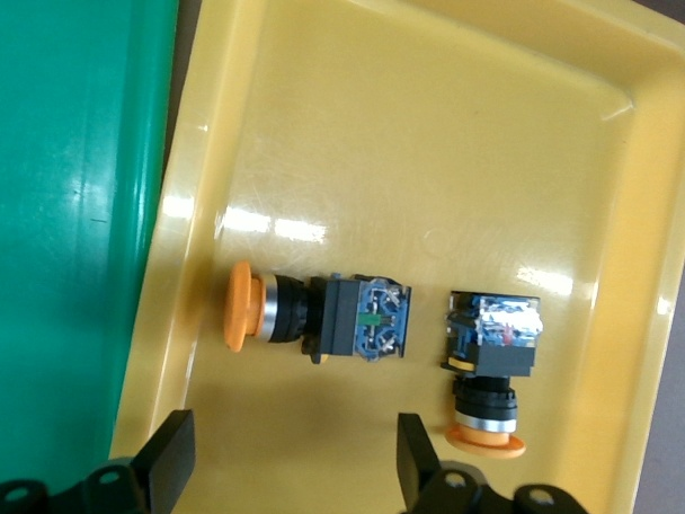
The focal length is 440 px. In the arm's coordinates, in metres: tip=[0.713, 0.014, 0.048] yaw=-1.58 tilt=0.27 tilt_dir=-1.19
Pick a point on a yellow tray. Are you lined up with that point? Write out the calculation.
Yellow tray: at (437, 135)
Going straight down, the gripper lands at: (279, 394)
Offset right in the picture ≈ 0.083 m
Offset up in the picture ≈ 0.128 m
Picture right, in the arm's axes = (cos(yaw), sin(yaw)) = (cos(-1.58), sin(-1.58)) = (-0.009, -1.000)
Picture up, in the arm's axes = (-sin(yaw), cos(yaw)) = (1.000, -0.009)
Move = offset right × picture right + offset up × picture up = 0.083 × (-0.009, -1.000) + 0.128 × (1.000, -0.009) = (0.127, -0.084) m
New position = tip + move = (0.713, 0.014) + (0.127, -0.084) = (0.840, -0.070) m
Distance to move = √(0.127² + (-0.084)²) = 0.152 m
Lined up (within 0.02 m)? 0.152 ≥ 0.02, so no
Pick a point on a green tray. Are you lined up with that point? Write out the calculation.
Green tray: at (54, 224)
Going straight down, the gripper lands at: (279, 394)
Offset right in the picture ≈ -0.095 m
Offset up in the picture ≈ 0.081 m
Picture right, in the arm's axes = (cos(yaw), sin(yaw)) = (cos(-1.58), sin(-1.58)) = (-0.009, -1.000)
Picture up, in the arm's axes = (-sin(yaw), cos(yaw)) = (1.000, -0.009)
Move = offset right × picture right + offset up × picture up = -0.095 × (-0.009, -1.000) + 0.081 × (1.000, -0.009) = (0.082, 0.094) m
New position = tip + move = (0.713, 0.014) + (0.082, 0.094) = (0.795, 0.108) m
Distance to move = √(0.082² + 0.094²) = 0.125 m
Lined up (within 0.02 m)? 0.125 ≥ 0.02, so no
